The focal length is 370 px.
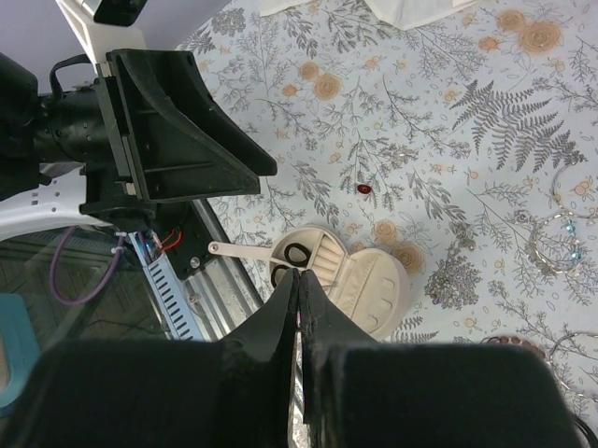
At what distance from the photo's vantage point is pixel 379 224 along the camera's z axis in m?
0.453

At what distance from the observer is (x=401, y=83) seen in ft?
1.572

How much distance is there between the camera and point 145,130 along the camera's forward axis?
0.809 ft

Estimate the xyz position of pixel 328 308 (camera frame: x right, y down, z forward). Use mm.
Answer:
(7, 21, 98)

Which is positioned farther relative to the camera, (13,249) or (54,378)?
(13,249)

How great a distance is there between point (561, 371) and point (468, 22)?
42.7 centimetres

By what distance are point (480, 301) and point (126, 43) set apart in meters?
0.413

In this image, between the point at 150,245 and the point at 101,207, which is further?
the point at 150,245

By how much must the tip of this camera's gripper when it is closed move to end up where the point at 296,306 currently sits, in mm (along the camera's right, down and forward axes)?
(-1, 3, -49)

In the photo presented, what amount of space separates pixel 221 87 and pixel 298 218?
0.828ft

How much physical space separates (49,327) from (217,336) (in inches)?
13.45

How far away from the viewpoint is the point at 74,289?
923 millimetres

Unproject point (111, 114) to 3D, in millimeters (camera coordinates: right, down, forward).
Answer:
(-127, -76, 242)

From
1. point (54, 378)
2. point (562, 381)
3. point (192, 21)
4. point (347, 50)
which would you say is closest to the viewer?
point (54, 378)

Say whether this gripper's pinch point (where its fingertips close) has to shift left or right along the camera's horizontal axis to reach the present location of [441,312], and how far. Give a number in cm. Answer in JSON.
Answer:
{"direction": "right", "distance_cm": 15.8}

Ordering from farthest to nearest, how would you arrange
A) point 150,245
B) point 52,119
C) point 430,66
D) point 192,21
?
point 192,21 → point 150,245 → point 430,66 → point 52,119

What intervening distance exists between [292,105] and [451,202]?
0.837 feet

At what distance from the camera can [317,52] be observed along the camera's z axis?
52.7cm

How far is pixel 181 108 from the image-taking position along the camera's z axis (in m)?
0.283

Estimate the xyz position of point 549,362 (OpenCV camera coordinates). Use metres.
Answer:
(0.254, 0.138, 0.370)

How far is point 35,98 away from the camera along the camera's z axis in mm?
260

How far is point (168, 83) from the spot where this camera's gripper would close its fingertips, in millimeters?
206

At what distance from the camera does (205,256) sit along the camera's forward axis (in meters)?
0.512

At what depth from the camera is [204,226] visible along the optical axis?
0.519 meters

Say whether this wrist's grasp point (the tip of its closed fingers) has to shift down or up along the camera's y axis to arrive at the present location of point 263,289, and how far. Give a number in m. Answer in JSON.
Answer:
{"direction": "down", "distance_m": 0.063}

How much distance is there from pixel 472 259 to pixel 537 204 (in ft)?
0.305

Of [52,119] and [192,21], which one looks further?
[192,21]
